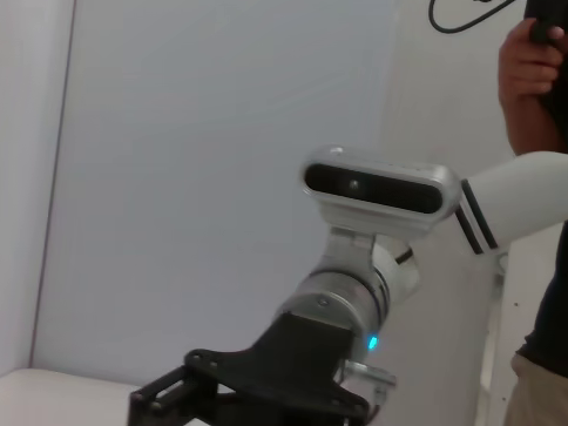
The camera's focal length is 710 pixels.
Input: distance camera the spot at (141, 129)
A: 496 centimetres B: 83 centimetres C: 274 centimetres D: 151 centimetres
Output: B
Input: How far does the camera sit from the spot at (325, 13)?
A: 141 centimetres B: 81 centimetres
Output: B
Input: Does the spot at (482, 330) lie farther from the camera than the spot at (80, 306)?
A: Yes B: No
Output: A
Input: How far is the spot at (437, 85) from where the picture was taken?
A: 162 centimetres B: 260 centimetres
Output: A
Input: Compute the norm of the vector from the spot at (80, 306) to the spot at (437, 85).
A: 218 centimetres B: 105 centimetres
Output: B
